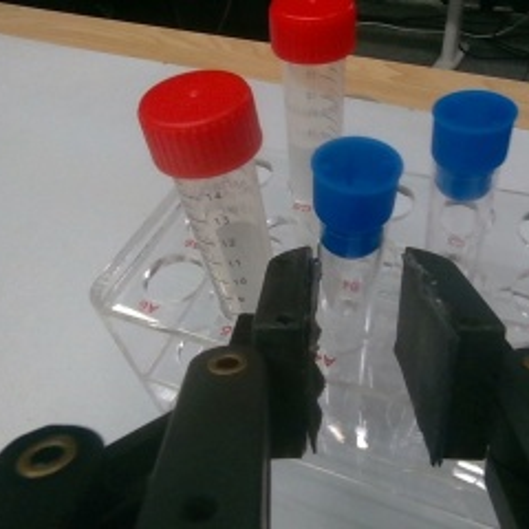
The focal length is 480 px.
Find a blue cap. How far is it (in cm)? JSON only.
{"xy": [353, 162], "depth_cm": 7.7}
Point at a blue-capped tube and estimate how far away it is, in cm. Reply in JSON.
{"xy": [474, 113], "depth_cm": 9.4}
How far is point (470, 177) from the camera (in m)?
0.100
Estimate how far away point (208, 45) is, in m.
0.443
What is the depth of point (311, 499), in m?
0.158
